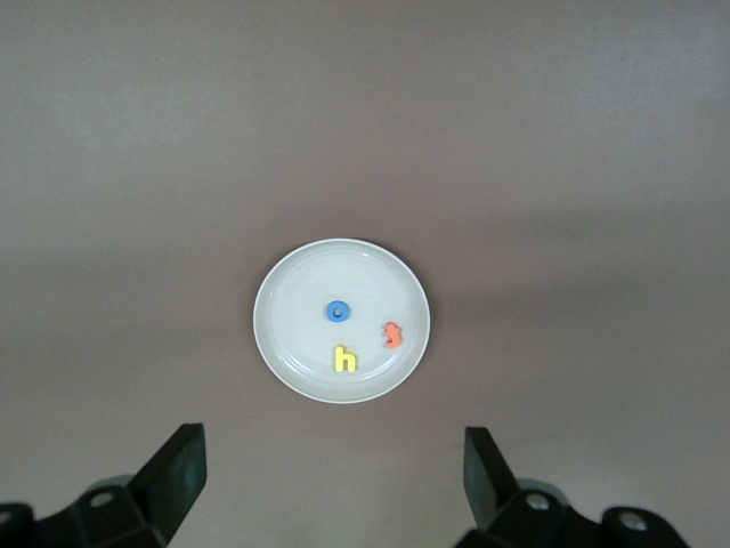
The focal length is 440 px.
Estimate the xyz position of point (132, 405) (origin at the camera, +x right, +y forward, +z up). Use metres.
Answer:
(-0.295, 0.551, -0.163)

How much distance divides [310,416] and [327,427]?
1.05 inches

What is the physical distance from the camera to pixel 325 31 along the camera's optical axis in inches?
17.15

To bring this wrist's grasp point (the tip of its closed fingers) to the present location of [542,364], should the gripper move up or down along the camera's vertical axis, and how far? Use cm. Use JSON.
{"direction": "down", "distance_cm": 4.8}

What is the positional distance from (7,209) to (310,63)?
371mm

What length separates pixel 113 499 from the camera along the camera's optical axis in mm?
106

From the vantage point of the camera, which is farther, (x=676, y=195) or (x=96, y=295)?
(x=96, y=295)

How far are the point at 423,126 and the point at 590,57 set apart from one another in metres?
0.18

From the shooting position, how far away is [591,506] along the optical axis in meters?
0.59

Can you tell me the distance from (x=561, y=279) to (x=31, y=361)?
0.64 meters

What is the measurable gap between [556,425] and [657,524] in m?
0.51

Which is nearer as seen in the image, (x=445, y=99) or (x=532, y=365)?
(x=445, y=99)

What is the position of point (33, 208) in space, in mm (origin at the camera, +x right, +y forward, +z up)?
(-369, 483, 75)

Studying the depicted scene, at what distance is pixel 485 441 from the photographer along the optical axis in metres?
0.13

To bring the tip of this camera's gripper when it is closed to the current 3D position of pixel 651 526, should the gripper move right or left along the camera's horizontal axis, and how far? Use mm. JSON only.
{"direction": "right", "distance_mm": 71}

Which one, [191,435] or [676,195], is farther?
[676,195]

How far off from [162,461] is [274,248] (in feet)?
1.26

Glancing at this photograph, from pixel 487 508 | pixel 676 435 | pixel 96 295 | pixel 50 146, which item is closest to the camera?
pixel 487 508

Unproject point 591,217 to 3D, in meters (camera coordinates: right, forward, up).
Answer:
(0.247, 0.485, 0.064)

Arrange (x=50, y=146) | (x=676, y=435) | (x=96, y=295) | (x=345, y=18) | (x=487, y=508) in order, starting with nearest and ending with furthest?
(x=487, y=508)
(x=345, y=18)
(x=50, y=146)
(x=96, y=295)
(x=676, y=435)

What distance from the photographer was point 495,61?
443 mm

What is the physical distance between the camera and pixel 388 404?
1.801 feet

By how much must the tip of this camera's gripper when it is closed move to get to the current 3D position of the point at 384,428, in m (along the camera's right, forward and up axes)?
(0.033, 0.395, -0.134)

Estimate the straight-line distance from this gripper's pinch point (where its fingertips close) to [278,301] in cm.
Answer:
35.3

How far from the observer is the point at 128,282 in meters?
0.51

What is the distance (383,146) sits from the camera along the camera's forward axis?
18.32 inches

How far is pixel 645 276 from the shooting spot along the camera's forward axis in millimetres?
502
